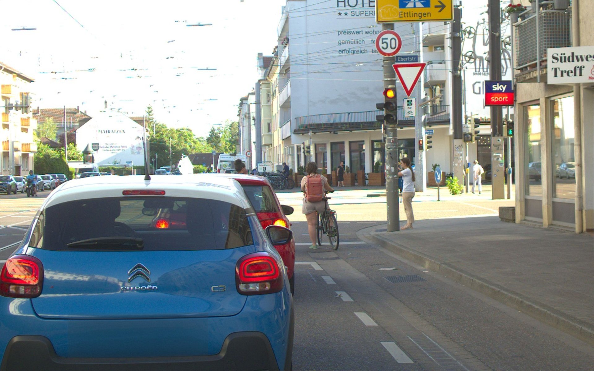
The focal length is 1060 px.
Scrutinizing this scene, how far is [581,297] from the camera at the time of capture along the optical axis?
11.1m

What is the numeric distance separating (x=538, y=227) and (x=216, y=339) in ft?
56.2

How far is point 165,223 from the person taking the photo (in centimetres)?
573

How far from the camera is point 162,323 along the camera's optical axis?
18.2 ft

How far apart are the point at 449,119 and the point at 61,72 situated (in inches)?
1289

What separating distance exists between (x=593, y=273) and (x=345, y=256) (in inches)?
259

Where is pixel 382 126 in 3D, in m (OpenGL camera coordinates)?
(5.48, 3.45, -66.21)

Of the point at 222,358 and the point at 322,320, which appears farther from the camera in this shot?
the point at 322,320

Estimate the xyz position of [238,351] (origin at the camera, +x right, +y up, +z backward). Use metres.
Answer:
(-0.29, -0.88, -5.55)

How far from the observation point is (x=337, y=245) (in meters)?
21.0

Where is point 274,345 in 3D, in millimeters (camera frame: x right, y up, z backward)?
(-110, -867, -5647)

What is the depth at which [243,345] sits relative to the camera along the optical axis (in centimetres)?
562

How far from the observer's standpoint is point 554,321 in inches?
388

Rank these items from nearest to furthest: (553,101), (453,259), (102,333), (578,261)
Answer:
(102,333) < (578,261) < (453,259) < (553,101)

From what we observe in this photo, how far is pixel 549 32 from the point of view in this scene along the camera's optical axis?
19.1 metres

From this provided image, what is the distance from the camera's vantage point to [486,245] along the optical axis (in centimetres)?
1774

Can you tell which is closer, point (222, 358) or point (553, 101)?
point (222, 358)

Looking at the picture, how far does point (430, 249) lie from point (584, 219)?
3.11m

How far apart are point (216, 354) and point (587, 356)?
13.4 ft

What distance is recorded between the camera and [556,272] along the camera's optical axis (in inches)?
536

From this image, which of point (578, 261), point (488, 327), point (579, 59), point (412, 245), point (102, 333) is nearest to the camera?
point (102, 333)

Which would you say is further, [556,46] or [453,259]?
[556,46]

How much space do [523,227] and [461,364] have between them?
14025 millimetres
